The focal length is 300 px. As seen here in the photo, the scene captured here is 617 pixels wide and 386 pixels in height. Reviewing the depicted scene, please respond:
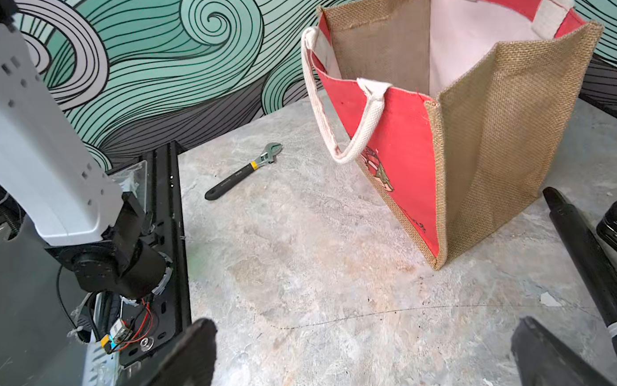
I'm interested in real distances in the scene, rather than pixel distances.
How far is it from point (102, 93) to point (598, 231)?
2.639ft

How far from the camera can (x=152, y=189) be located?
617mm

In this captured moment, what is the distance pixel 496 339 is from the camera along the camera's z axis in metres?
0.31

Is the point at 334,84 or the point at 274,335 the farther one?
the point at 274,335

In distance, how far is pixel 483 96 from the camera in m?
0.25

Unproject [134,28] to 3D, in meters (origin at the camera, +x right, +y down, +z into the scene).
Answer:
(-0.293, -0.265, 0.545)

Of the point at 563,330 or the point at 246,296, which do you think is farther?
the point at 246,296

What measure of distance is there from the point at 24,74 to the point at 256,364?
345mm

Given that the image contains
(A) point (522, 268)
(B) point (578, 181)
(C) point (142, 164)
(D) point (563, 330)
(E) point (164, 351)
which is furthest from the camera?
(C) point (142, 164)

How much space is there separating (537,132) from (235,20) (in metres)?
0.55

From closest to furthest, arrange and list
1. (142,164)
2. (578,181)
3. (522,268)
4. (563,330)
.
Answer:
(563,330) < (522,268) < (578,181) < (142,164)

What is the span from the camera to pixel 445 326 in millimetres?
339

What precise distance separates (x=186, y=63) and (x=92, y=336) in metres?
0.43

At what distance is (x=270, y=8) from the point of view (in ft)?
1.94

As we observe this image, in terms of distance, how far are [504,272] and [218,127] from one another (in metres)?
0.62

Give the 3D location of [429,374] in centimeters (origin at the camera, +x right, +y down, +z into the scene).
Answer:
(13.1, 18.1, 32.0)

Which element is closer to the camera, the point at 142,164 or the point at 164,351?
the point at 164,351

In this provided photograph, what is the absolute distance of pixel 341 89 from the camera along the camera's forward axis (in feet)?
0.95

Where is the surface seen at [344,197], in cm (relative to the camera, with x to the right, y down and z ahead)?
(6.3, 0.6, 49.4)

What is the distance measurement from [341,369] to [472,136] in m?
0.28

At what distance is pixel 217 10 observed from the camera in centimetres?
56.5

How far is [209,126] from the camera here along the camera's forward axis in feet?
2.31

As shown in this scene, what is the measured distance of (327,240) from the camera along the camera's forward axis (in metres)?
0.46
